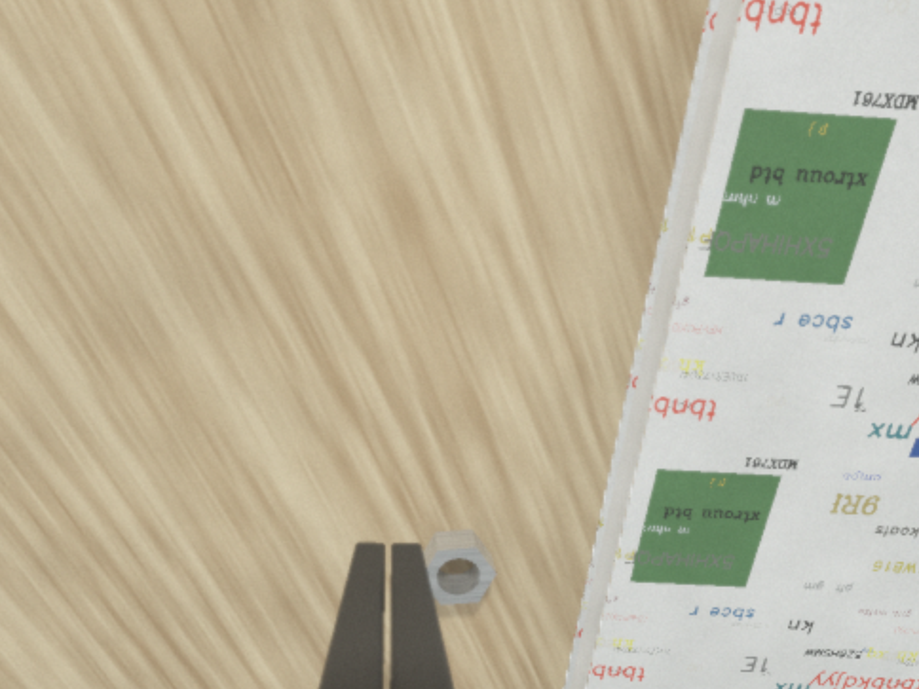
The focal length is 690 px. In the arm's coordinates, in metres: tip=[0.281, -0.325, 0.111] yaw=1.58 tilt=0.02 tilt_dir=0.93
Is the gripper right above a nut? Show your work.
Nut: at (460, 581)
Spot straight below the gripper: (385, 422)
Gap right in the picture: about 0.019 m
Gap up in the picture: about -0.042 m
Picture right, in the arm's axes = (cos(yaw), sin(yaw)) = (cos(1.58), sin(1.58)) = (-0.009, 1.000)
Picture up, in the arm's axes = (-sin(yaw), cos(yaw)) = (-1.000, -0.009)
Move = gap right * picture right + gap up * picture up = 0.019 * (-0.009, 1.000) + (-0.042) * (-1.000, -0.009) = (0.042, 0.019) m
Goal = tip + move = (0.281, -0.325) + (0.042, 0.019) = (0.323, -0.306) m
Distance to move = sqrt(0.042^2 + 0.019^2) = 0.046 m
Lined up (within 0.02 m)? 0.046 >= 0.02, so no
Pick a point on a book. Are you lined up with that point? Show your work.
Book: at (804, 452)
Spot straight below the gripper: (385, 422)
Gap right in the picture: about 0.089 m
Gap up in the picture: about -0.001 m
Picture right, in the arm's axes = (cos(yaw), sin(yaw)) = (cos(1.58), sin(1.58)) = (-0.009, 1.000)
Picture up, in the arm's axes = (-sin(yaw), cos(yaw)) = (-1.000, -0.009)
Move = gap right * picture right + gap up * picture up = 0.089 * (-0.009, 1.000) + (-0.001) * (-1.000, -0.009) = (0.000, 0.089) m
Goal = tip + move = (0.281, -0.325) + (0.000, 0.089) = (0.281, -0.236) m
Distance to move = sqrt(0.000^2 + 0.089^2) = 0.089 m
Lined up (within 0.02 m)? 0.089 >= 0.02, so no
